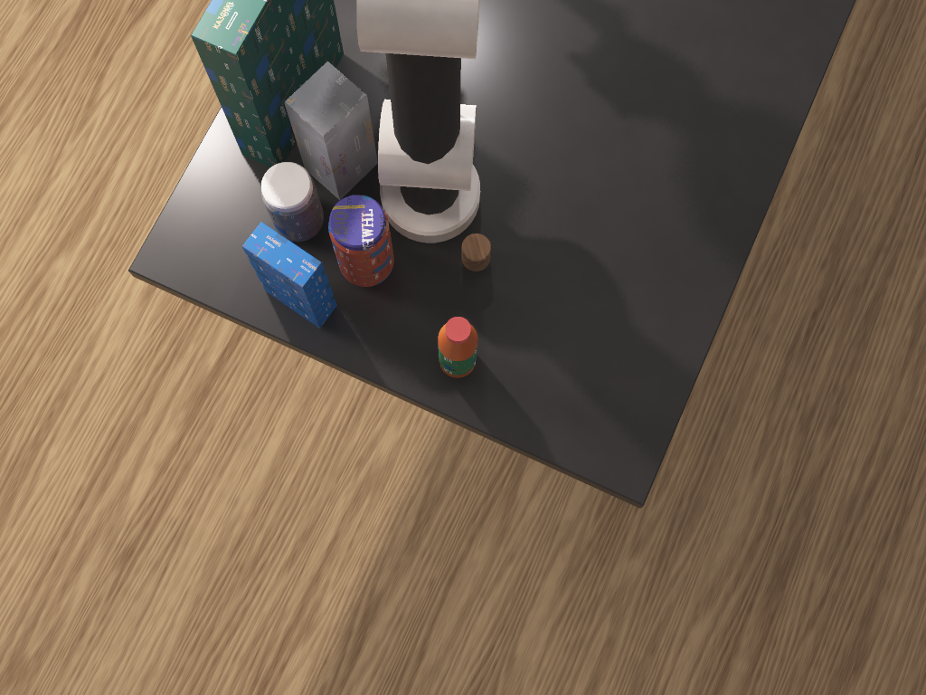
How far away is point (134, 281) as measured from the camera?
7.716 feet

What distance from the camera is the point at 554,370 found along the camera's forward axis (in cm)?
145.7

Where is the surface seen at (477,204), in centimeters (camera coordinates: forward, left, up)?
(148.1, -1.8, 18.8)

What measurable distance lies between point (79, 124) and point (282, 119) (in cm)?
117.4

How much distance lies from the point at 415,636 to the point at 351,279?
3.161 feet

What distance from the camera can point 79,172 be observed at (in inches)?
95.00

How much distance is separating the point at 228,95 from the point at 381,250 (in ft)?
0.844

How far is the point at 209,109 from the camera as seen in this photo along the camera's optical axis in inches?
96.57

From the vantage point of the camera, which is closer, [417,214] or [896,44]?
[417,214]

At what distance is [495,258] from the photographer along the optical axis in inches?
58.87

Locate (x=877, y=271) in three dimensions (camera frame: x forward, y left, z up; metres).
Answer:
(2.370, -0.870, 0.158)

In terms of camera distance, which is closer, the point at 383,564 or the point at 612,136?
the point at 612,136

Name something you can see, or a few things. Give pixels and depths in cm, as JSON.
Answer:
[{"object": "jar", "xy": [362, 240], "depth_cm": 134.0}, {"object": "bottle", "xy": [458, 347], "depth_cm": 133.7}]

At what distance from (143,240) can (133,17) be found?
1.727 feet

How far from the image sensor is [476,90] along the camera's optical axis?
1.557 metres

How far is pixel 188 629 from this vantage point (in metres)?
2.175

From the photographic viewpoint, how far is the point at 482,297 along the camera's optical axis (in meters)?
1.482

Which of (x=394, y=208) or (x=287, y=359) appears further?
(x=287, y=359)
